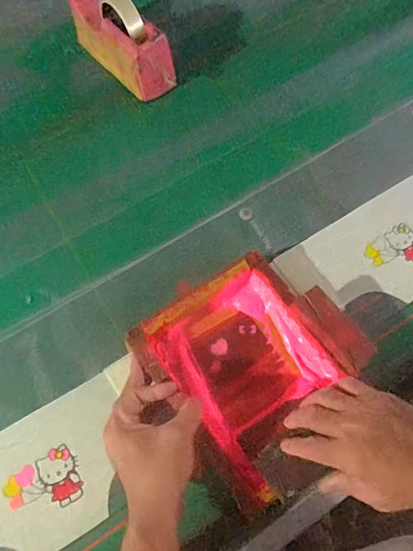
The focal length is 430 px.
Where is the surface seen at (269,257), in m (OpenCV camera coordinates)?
(0.090, -0.025, 0.614)

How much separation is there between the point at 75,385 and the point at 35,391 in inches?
2.01

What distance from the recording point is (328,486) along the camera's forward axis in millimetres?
425

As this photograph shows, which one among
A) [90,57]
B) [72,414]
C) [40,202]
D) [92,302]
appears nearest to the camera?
[72,414]

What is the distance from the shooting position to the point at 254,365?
1.795 feet

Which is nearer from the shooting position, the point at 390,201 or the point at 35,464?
the point at 35,464

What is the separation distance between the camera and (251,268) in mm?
559

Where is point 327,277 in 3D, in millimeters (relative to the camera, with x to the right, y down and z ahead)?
(169, 3, 597)

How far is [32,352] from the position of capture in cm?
56.8

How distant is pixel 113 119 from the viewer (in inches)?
28.48

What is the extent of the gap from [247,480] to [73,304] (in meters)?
0.316

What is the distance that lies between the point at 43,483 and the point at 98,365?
0.482 ft

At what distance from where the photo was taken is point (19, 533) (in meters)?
0.485

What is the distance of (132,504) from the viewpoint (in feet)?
1.338

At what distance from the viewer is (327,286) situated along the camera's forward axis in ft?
1.939

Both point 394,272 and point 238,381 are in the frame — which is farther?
point 394,272

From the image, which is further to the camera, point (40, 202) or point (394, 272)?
point (40, 202)

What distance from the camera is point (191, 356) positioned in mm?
547

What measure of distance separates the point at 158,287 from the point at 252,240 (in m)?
0.152

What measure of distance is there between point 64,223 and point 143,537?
0.439 meters

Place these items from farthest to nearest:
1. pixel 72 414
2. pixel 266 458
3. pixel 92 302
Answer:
pixel 92 302 > pixel 72 414 > pixel 266 458

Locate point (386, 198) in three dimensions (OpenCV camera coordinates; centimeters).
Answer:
(27.1, -11.6, 64.6)

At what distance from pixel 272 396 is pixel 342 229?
26.2 centimetres
